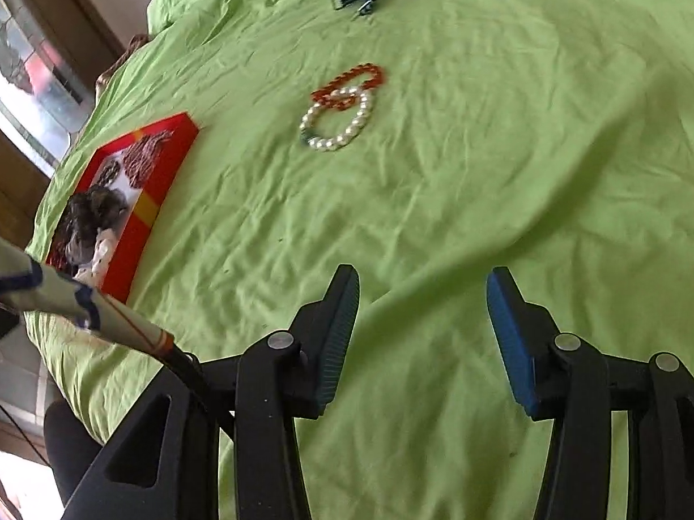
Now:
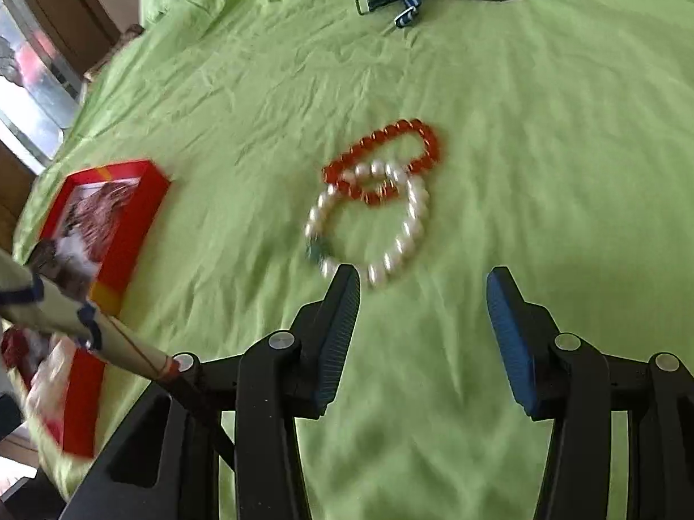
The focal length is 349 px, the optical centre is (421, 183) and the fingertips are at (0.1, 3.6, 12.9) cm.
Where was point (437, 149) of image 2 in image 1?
[380, 77]
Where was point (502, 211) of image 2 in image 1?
[414, 99]
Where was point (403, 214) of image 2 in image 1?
[358, 108]
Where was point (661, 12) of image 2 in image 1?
out of view
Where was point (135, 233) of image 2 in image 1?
[173, 161]
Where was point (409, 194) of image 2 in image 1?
[362, 99]
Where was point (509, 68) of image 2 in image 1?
[429, 30]
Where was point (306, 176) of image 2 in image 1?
[301, 101]
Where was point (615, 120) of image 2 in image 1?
[491, 48]
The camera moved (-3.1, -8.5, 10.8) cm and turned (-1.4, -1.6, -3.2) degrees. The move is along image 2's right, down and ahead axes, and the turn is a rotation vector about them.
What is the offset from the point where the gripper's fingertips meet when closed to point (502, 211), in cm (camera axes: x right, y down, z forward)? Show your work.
In image 1: (414, 99)
Lens distortion: small
With the camera's turn undone = (414, 99) rotated by (1.4, 1.6, 3.2) degrees = (429, 90)
Shift in y = 90 − 211 = -121 px
Pixels from centre = 90 − 183 = -93 px
Depth = (focal length × move down − pixels from centre × move ahead) / shift = (349 × (-8.5) − (-93) × 10.8) / (-121) = (-2966.5 − (-1004.4)) / (-121) = -1962.1 / (-121) = 16.2 cm
Right of the camera = (x − centre x) × depth / focal length = (502 − 421) × 16.2 / 349 = 3.8 cm
Down from the camera = (y − centre y) × depth / focal length = (211 − 183) × 16.2 / 349 = 1.3 cm
From the fingertips = (right, down, depth) − fingertips = (3.8, 1.3, 16.2) − (0.1, 3.6, 12.9) = (3.7, -2.3, 3.3) cm
Between the fingers? no
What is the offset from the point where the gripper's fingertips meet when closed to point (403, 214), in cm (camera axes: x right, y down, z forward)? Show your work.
In image 1: (358, 108)
Lens distortion: small
With the camera's turn undone = (358, 108) rotated by (1.4, 1.6, 3.2) degrees = (372, 96)
Shift in y = 96 − 214 = -118 px
Pixels from centre = 96 − 183 = -87 px
Depth = (focal length × move down − pixels from centre × move ahead) / shift = (349 × (-8.5) − (-87) × 10.8) / (-118) = (-2966.5 − (-939.6)) / (-118) = -2026.9 / (-118) = 17.2 cm
Right of the camera = (x − centre x) × depth / focal length = (403 − 421) × 17.2 / 349 = -0.9 cm
Down from the camera = (y − centre y) × depth / focal length = (214 − 183) × 17.2 / 349 = 1.5 cm
From the fingertips = (right, down, depth) − fingertips = (-0.9, 1.5, 17.2) − (0.1, 3.6, 12.9) = (-1.0, -2.1, 4.3) cm
Between the fingers? no
